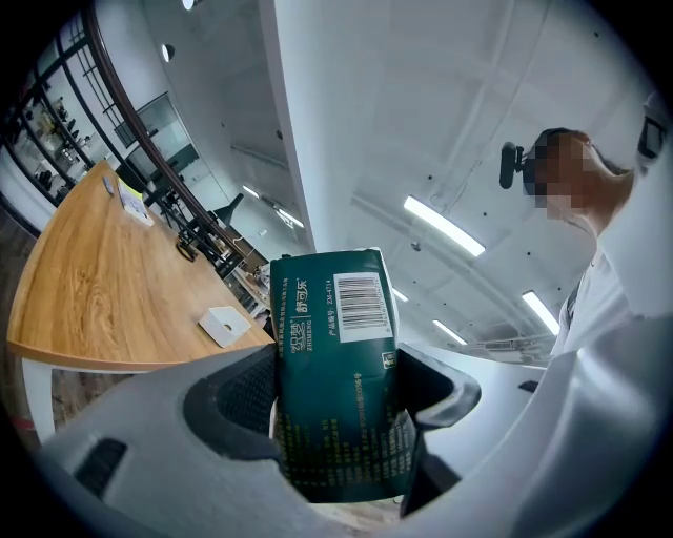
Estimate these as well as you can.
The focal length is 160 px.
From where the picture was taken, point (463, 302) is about 10.8 feet away.
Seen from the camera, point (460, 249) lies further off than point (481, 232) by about 1.4 feet.
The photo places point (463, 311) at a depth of 11.5 feet.
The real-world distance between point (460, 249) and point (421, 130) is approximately 7.0 feet.
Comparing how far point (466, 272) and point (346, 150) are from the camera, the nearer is point (346, 150).
